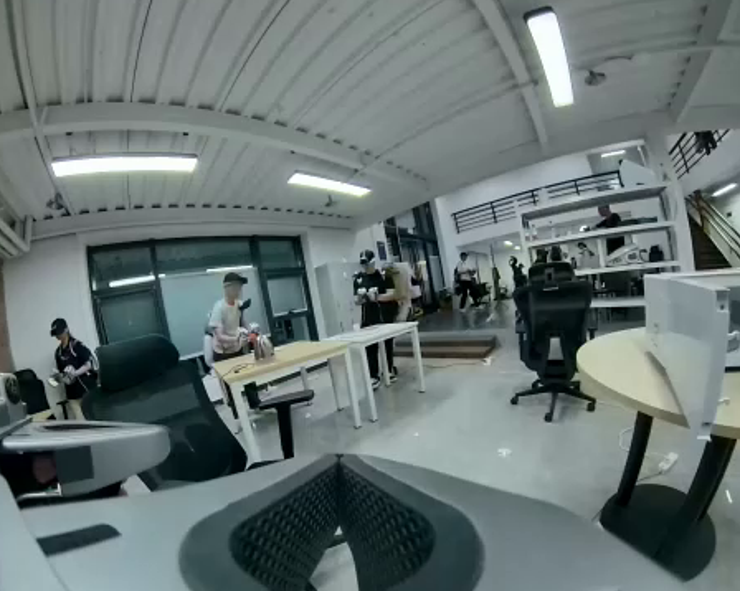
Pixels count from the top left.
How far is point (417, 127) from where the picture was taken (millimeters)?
2708 mm.
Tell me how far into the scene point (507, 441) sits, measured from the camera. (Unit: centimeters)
142.6 cm.
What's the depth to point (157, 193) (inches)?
96.4 in.
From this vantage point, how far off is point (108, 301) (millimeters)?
2412 mm.
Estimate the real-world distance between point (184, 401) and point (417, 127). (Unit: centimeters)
332.0 cm.
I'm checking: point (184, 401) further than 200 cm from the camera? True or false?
False.
